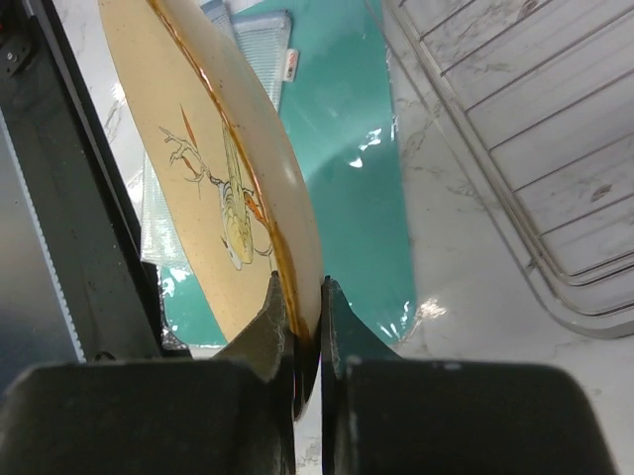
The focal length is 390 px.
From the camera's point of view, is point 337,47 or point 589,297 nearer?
point 589,297

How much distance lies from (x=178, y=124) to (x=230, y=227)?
5.4 cm

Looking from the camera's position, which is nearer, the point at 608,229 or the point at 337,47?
the point at 608,229

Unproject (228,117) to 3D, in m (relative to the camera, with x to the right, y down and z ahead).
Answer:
(-0.021, -0.029, 0.092)

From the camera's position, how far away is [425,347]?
279 millimetres

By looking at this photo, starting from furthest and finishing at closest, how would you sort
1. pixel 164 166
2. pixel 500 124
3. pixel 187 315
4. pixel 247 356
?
pixel 187 315 → pixel 500 124 → pixel 164 166 → pixel 247 356

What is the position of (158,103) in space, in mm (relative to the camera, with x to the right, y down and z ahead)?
(-75, -65, 184)

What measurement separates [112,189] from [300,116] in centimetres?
24.7

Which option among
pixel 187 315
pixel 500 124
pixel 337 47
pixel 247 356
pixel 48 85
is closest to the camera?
pixel 247 356

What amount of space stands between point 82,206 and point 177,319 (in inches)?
7.40

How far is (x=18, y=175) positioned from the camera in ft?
1.65

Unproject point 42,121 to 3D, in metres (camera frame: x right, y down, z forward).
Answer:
(-0.341, -0.147, 0.479)

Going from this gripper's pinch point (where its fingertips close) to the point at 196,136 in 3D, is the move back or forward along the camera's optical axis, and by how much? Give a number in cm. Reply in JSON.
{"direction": "forward", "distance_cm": 2.4}

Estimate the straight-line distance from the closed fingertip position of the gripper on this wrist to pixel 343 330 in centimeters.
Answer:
5.4

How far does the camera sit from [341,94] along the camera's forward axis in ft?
1.00

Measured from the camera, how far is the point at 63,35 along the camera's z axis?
0.47 metres

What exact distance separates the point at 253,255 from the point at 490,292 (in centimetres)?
17.1

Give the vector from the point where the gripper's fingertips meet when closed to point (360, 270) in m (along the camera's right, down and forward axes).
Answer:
(0.037, 0.004, 0.151)

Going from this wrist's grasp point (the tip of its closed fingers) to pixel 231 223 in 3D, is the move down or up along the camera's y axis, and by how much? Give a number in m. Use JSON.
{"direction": "up", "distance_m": 0.028}

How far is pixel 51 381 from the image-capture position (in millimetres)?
34

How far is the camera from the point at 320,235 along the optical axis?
1.031 feet

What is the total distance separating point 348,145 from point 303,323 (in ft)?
0.73

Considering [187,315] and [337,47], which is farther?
[187,315]

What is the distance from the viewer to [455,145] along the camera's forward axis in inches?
10.62

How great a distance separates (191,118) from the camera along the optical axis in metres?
0.17

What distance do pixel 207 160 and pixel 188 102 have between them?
2.6cm

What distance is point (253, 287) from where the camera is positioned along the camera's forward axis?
188 mm
